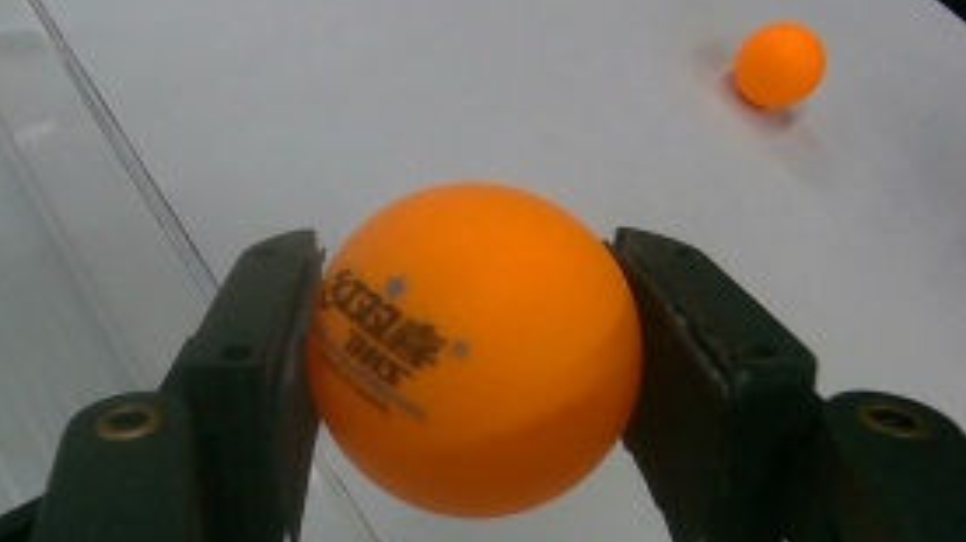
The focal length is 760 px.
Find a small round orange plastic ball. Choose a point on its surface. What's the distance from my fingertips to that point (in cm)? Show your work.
Where the fingertips would meet: at (461, 288), depth ≈ 11.2 cm
Small round orange plastic ball: at (782, 57), depth ≈ 34.9 cm
Ahead = object depth - fingertip depth = 34.9 - 11.2 = 23.7 cm
Right of the fingertips ≈ 17.1 cm
Down from the fingertips ≈ -9.3 cm
Total distance = √(ahead² + right² + down²) = √(23.7² + 17.1² + (-9.3)²) = 30.7 cm
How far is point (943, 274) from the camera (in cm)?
34.8
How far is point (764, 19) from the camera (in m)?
0.425
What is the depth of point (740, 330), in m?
0.066
